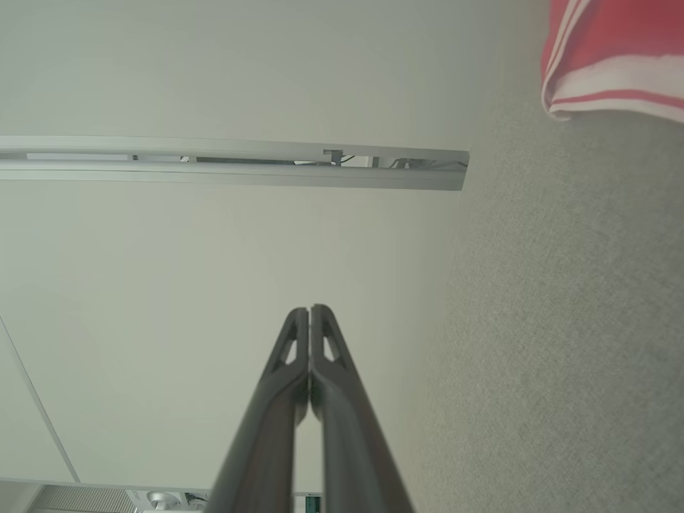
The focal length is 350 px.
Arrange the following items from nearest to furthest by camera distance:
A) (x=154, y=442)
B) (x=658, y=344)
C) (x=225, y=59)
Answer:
(x=658, y=344), (x=225, y=59), (x=154, y=442)

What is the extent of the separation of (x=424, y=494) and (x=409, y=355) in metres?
0.441

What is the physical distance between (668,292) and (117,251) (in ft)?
2.651

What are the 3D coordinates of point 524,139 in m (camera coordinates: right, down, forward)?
(0.127, -0.081, 0.266)

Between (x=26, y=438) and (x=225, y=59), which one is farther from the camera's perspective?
(x=26, y=438)

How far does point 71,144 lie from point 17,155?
0.114 metres

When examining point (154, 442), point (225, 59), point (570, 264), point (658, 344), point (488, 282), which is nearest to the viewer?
point (658, 344)

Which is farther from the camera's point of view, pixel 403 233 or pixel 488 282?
pixel 403 233

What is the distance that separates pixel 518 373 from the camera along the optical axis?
240 millimetres

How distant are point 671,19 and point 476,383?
0.251 metres

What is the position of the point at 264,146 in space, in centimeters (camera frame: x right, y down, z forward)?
(-14.0, -19.5, 63.7)

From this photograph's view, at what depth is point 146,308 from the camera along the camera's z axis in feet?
2.464

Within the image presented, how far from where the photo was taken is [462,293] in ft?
1.144

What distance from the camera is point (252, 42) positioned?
22.33 inches

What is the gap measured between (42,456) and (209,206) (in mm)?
1012

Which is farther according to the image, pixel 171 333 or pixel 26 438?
pixel 26 438

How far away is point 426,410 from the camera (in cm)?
42.8

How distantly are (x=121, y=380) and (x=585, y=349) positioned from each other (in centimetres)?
98.6

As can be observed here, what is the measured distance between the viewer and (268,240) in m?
0.707

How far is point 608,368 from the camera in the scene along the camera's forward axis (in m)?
0.171

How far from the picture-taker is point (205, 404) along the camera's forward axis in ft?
2.883

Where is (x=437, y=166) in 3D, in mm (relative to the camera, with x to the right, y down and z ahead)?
(170, -162, 674)

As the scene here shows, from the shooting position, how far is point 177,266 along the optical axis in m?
0.715
